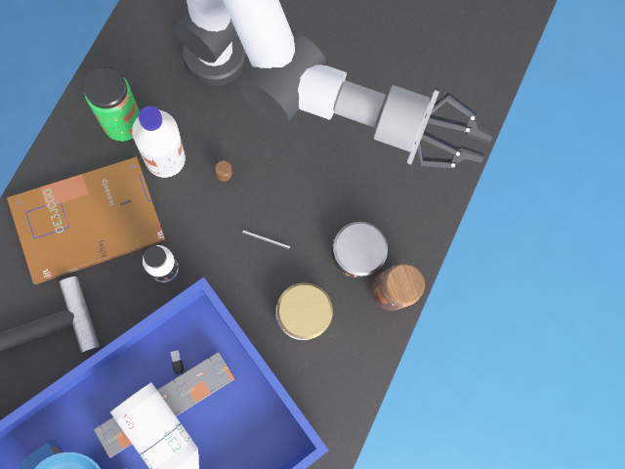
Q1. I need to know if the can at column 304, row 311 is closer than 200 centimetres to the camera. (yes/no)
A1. yes

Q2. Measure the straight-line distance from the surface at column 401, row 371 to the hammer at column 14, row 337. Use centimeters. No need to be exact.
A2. ~112 centimetres

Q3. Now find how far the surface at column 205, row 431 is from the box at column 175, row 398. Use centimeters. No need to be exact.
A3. ~8 centimetres

